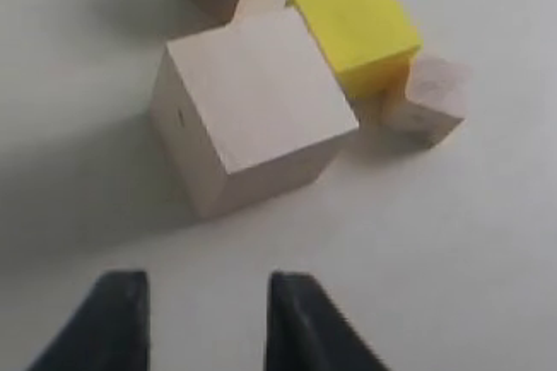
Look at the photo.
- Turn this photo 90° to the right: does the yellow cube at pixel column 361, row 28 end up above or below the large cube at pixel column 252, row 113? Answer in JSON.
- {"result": "below"}
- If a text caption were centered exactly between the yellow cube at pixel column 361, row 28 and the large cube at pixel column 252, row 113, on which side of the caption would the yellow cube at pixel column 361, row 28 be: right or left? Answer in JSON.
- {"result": "right"}
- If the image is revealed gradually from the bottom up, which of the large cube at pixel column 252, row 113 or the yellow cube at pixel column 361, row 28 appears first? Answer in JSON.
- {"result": "the large cube"}
